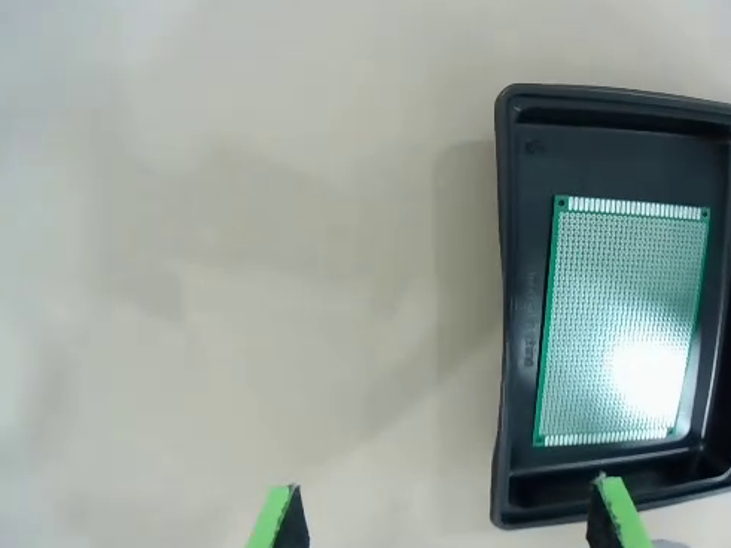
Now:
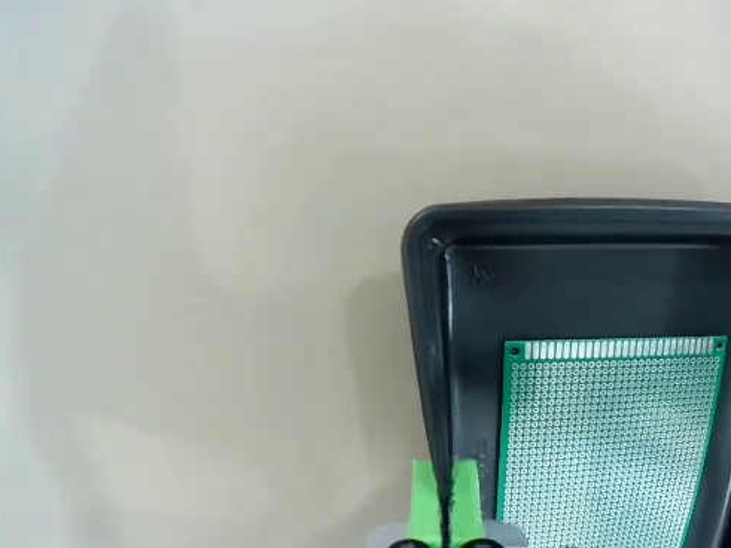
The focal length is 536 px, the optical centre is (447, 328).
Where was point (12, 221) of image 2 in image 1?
[181, 78]
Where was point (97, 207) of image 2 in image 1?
[269, 73]
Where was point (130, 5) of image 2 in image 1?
out of view
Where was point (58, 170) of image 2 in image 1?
[235, 42]
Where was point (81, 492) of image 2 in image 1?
[197, 318]
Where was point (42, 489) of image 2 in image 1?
[155, 319]
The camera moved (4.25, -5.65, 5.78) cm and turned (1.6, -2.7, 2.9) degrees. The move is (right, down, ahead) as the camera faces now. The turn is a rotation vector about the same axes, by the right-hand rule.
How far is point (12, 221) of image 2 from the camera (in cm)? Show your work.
Same point in image 1: (181, 78)
Lens distortion: too large to triangulate
Estimated depth ≈ 13.8 cm
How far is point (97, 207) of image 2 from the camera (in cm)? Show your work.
Same point in image 1: (269, 73)
Lens distortion: too large to triangulate
Estimated depth ≈ 14.1 cm
